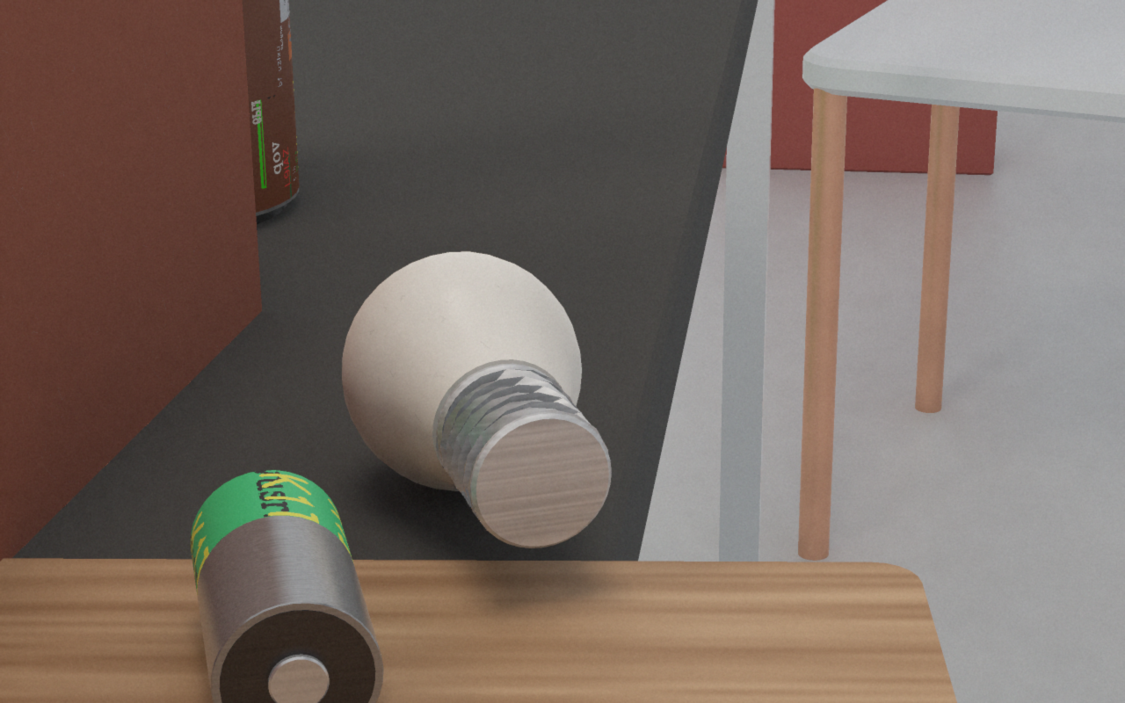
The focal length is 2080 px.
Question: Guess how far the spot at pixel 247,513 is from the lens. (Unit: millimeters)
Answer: 338 mm

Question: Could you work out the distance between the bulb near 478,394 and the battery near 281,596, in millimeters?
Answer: 67 mm

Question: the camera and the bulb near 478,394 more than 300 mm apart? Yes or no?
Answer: yes

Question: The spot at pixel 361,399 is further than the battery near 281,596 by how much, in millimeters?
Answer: 80 mm

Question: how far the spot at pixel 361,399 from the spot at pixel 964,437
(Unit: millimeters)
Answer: 1804 mm

